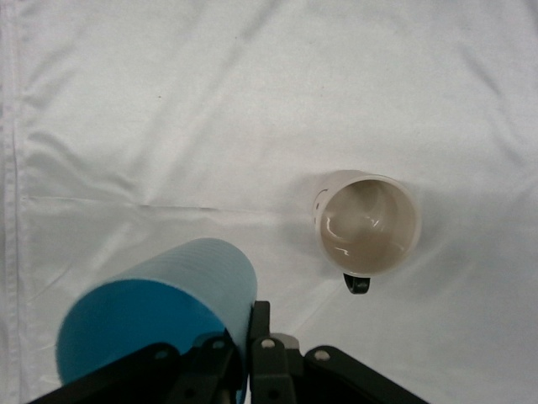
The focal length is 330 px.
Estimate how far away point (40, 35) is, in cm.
34.2
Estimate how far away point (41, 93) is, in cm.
35.4
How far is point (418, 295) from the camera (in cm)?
39.4
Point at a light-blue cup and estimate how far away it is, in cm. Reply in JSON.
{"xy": [193, 290], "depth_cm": 12.3}
